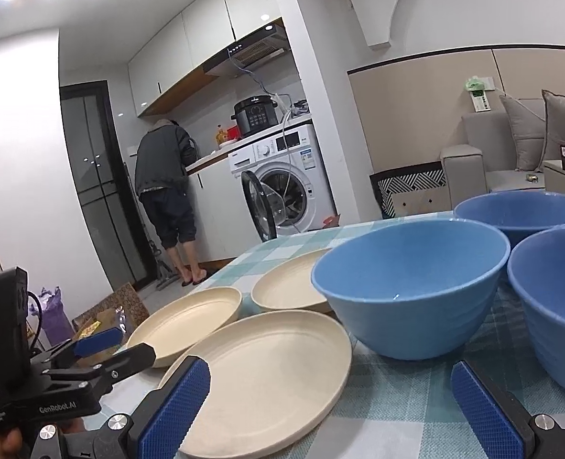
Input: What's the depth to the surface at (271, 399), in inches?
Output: 9 in.
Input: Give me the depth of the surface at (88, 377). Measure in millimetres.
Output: The camera is 146 mm from the surface at (88, 377).
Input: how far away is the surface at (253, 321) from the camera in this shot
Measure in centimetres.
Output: Estimated at 33 cm.
